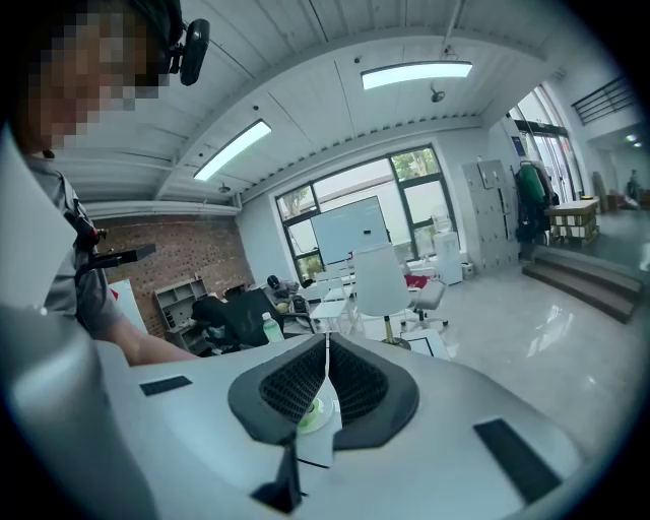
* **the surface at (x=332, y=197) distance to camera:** 307 centimeters
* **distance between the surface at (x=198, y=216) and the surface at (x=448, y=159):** 488 centimeters
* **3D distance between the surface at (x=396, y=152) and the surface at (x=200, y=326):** 434 centimeters
